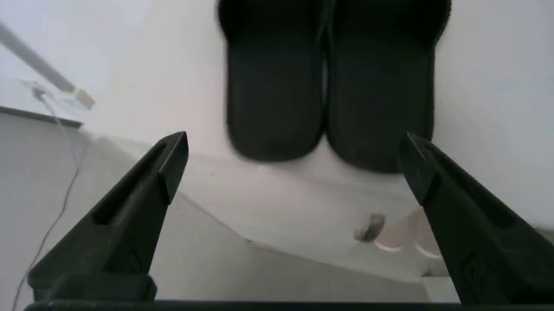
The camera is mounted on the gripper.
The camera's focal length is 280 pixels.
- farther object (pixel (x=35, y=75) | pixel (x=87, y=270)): pixel (x=35, y=75)
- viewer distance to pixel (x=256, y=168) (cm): 26
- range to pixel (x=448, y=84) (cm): 28
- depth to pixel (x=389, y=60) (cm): 27
